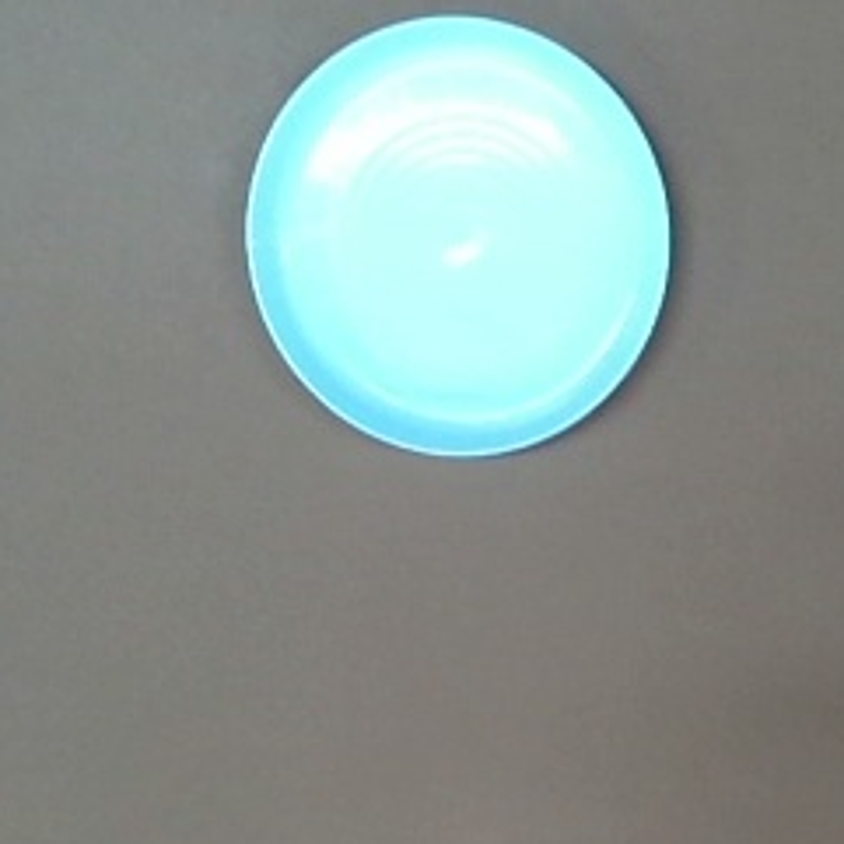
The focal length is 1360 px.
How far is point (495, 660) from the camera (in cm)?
65.6
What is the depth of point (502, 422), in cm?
61.6
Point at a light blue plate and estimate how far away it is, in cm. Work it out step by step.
Location: (457, 225)
Opposite edges: (457, 19), (457, 453)
Span in pixels = 453 - 19 = 434 px
Physical span: about 18.4 cm
Distance from the camera = focal length * physical span / span in pixels = 1360 * 18.4 / 434 = 57.7 cm
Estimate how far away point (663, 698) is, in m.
0.657
